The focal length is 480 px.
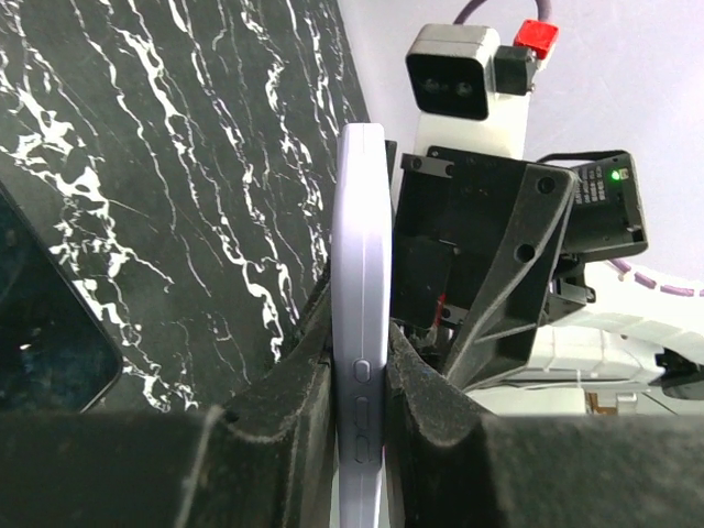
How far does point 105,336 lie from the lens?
286 millimetres

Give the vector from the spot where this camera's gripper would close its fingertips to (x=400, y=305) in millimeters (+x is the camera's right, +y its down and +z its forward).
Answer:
(26, 4, 118)

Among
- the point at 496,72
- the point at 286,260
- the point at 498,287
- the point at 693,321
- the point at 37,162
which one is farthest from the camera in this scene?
the point at 286,260

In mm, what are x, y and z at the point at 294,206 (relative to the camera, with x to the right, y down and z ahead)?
(-61, -61, 508)

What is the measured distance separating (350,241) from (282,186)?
1.347 ft

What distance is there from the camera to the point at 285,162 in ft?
1.648

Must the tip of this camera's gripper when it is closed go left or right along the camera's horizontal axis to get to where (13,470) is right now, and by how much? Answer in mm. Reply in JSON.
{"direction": "left", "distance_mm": 24}

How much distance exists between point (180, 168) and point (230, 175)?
0.057 metres

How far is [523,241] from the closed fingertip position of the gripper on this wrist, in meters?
0.101

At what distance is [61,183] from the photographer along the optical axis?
283 millimetres

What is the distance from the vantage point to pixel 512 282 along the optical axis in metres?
0.205

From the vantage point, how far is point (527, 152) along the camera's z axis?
2.284 feet

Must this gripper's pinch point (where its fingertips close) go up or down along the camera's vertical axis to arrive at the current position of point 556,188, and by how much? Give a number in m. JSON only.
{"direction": "up", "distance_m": 0.053}

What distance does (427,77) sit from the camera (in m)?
0.236

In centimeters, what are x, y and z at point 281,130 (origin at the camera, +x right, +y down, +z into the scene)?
(-7.4, -13.9, 50.0)

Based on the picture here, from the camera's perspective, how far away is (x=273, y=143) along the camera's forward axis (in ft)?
1.595

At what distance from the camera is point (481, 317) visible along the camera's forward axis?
198mm

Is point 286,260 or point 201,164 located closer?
point 201,164

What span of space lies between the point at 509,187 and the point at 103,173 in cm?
25.1

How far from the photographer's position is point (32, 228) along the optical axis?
10.00 inches

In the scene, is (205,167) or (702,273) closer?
(205,167)

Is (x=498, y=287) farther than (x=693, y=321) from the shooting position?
No

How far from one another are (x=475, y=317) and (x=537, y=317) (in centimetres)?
4.9

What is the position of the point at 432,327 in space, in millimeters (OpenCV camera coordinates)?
(44, 35, 259)

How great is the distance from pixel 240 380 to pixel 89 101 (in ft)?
0.774

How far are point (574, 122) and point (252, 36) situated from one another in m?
0.450

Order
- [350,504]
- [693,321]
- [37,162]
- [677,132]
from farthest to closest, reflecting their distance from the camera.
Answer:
[677,132], [693,321], [37,162], [350,504]
